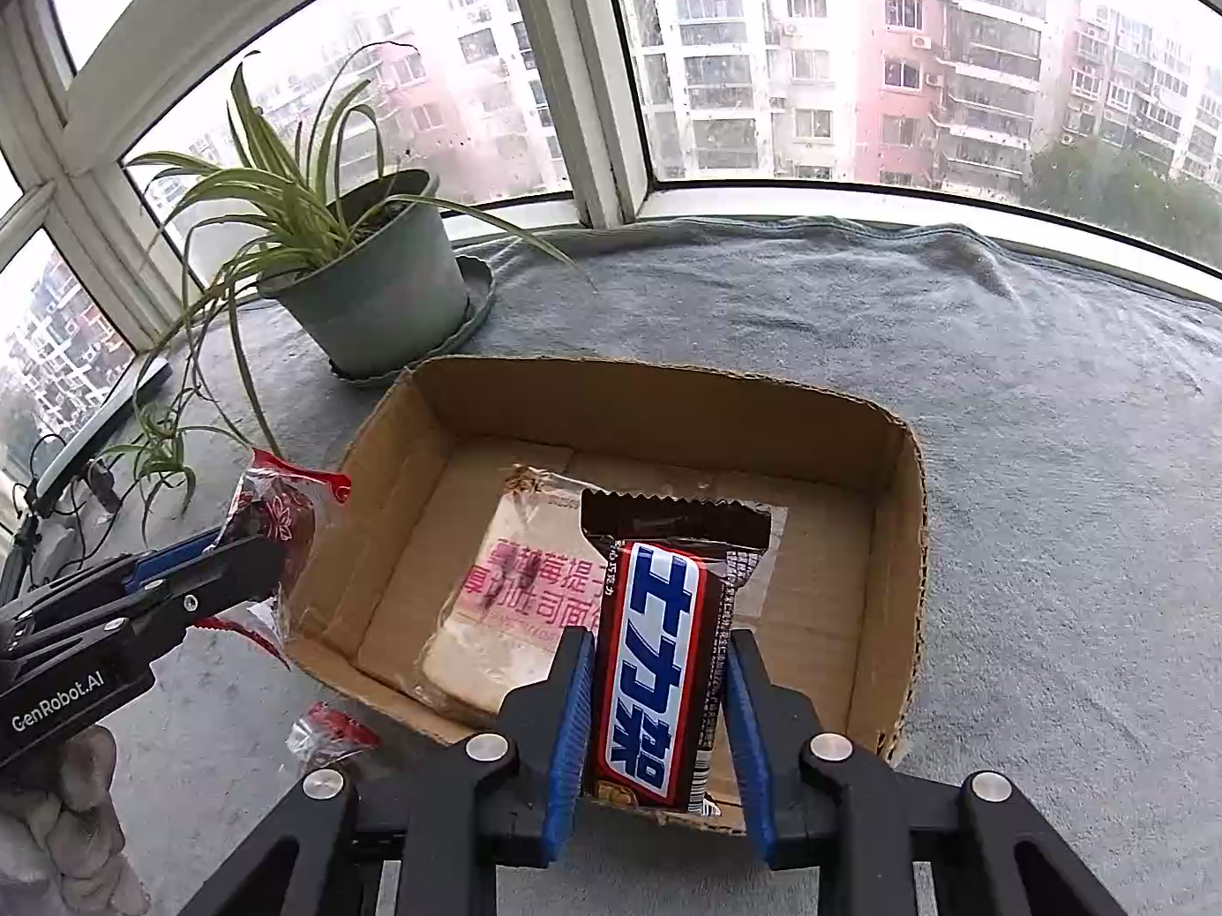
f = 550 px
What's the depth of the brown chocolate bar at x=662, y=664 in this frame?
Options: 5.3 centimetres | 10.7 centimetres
10.7 centimetres
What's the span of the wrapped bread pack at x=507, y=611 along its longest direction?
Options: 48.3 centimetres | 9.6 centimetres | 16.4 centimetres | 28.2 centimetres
9.6 centimetres
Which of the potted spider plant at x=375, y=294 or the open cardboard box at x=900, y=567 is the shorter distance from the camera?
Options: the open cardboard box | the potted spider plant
the open cardboard box
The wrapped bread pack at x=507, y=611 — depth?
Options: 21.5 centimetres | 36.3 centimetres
21.5 centimetres
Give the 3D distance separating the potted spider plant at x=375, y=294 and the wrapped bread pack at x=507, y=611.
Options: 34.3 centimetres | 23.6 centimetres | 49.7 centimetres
23.6 centimetres
